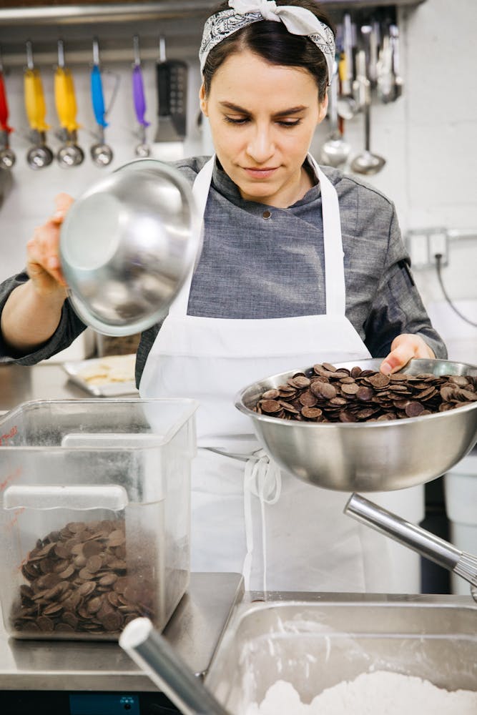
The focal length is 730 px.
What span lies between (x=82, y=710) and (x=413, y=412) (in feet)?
1.76

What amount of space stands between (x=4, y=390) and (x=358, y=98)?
158 cm

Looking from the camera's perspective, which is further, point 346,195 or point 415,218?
point 415,218

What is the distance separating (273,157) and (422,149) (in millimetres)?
1674

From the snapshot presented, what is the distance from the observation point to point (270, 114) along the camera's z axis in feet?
3.88

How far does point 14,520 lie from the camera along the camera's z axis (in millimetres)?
890

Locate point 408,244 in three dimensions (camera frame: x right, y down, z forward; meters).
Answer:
(0.64, -0.43, 2.76)

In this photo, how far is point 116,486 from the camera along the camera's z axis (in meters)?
0.85

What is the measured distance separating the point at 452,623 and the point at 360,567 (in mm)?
418

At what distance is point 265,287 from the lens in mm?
1345

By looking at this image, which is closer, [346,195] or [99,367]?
[346,195]

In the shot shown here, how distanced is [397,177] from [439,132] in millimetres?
217

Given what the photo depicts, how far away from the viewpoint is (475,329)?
2676 millimetres

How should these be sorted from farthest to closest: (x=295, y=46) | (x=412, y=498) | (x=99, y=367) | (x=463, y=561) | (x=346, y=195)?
(x=99, y=367) → (x=412, y=498) → (x=346, y=195) → (x=295, y=46) → (x=463, y=561)

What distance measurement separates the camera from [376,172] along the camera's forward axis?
271 centimetres

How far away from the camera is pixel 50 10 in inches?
94.0

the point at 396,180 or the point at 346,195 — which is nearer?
the point at 346,195

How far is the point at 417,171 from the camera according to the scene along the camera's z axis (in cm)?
273

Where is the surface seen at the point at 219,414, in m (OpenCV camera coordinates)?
(-0.03, 0.10, 1.32)

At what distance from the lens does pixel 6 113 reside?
2.61m

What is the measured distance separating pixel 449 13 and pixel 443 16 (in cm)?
2

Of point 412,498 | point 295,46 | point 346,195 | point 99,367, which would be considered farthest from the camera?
point 99,367

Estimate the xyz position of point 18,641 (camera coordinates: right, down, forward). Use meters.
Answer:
(-0.27, 0.34, 0.88)
